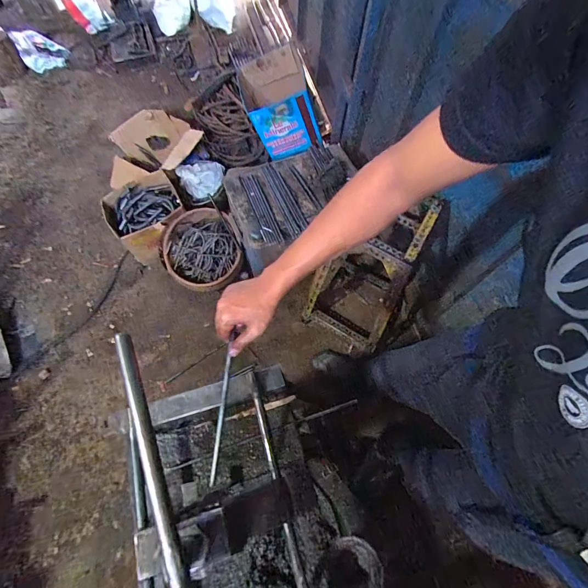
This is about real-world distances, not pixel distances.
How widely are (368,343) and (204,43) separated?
2.275m

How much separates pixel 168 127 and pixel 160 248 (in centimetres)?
84.9

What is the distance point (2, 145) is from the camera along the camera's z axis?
192.7 cm

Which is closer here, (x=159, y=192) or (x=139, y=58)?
(x=159, y=192)

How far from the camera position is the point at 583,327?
239 mm

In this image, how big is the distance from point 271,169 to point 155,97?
1324 mm

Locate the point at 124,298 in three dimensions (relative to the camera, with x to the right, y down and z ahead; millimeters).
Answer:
(-732, 20, 1453)

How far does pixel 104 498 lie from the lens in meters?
1.116

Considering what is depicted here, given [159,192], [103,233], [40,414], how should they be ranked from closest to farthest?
[40,414] < [159,192] < [103,233]

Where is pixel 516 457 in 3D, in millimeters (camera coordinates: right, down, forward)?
(250, 183, 377)

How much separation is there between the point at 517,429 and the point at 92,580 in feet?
4.258

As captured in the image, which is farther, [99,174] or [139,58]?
[139,58]

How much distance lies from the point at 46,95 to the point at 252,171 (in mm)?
1851

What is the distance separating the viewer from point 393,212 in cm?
42.5

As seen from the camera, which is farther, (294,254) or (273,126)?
(273,126)

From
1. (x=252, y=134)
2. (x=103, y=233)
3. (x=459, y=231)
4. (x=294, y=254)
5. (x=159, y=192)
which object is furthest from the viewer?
(x=252, y=134)

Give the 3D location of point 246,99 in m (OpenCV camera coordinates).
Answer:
(-0.225, -0.915, 1.576)

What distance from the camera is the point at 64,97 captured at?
2.160 metres

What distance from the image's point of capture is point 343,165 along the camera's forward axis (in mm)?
1280

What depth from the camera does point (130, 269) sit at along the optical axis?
4.909 feet

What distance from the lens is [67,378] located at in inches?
51.07

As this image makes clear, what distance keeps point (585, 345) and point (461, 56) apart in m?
1.040

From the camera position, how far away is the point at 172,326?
1385 mm
